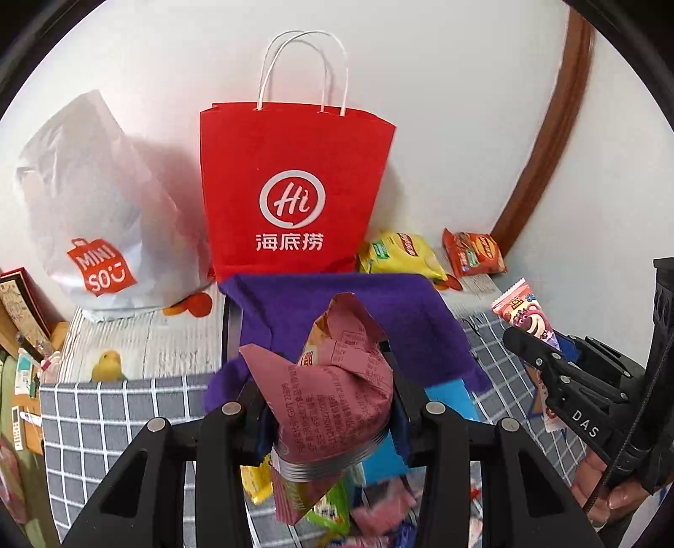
Which lies at the greater depth: the point at (x=512, y=266) or the point at (x=168, y=319)? Format: JSON
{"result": "point at (x=512, y=266)"}

Which lies at the greater depth: the point at (x=360, y=196) or the point at (x=436, y=487)? Format: JSON
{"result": "point at (x=360, y=196)"}

Which lies at the greater depth: the point at (x=246, y=211) or the point at (x=471, y=321)? Format: JSON
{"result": "point at (x=471, y=321)"}

